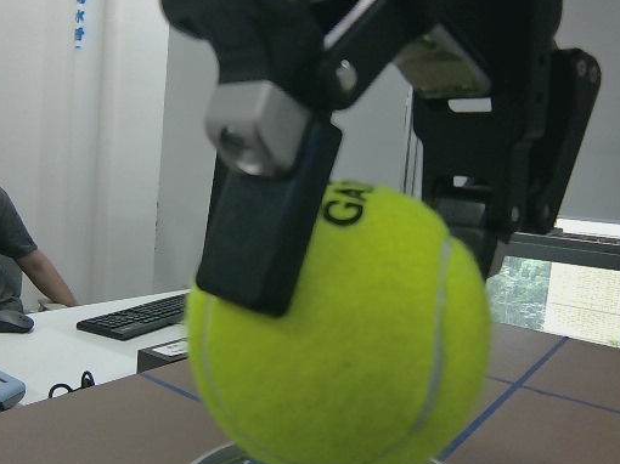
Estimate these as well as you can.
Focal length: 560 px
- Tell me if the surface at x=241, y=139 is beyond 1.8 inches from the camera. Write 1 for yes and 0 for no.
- 1
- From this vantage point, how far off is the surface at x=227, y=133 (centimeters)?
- Roughly 10.5 centimeters
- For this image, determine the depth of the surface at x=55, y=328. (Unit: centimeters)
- Roughly 124.4 centimeters
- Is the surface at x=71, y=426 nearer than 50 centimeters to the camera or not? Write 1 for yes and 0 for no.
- 0
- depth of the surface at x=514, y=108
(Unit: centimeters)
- Roughly 16.0 centimeters
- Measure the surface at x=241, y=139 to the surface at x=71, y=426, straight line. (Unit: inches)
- Roughly 23.6 inches
